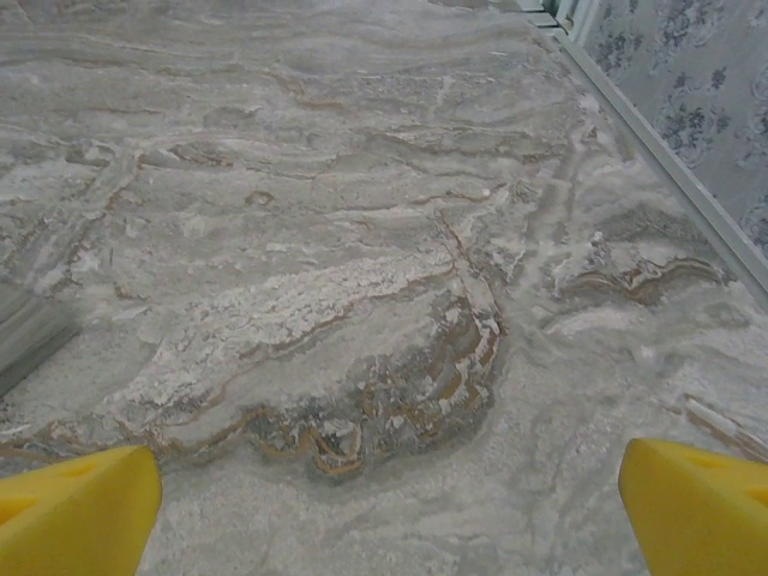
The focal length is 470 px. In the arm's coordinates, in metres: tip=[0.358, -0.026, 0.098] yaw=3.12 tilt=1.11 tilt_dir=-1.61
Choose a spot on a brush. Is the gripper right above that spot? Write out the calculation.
Brush: pixel (39, 324)
Going straight down, the gripper lands at: (381, 543)
Gap right in the image ≈ -0.146 m
Gap up in the image ≈ 0.083 m
Image right, in the arm's axes = (cos(yaw), sin(yaw)) = (cos(3.12), sin(3.12)) = (-1.000, 0.022)
Image up, in the arm's axes = (-sin(yaw), cos(yaw)) = (-0.022, -1.000)
Move = gap right × image right + gap up × image up = -0.146 × (-1.000, 0.022) + 0.083 × (-0.022, -1.000) = (0.144, -0.086) m
Target = tip + move = (0.358, -0.026) + (0.144, -0.086) = (0.502, -0.112) m
Length of the move = √(0.144² + (-0.086)²) = 0.168 m
Lined up (within 0.02 m)? 0.168 ≥ 0.02, so no
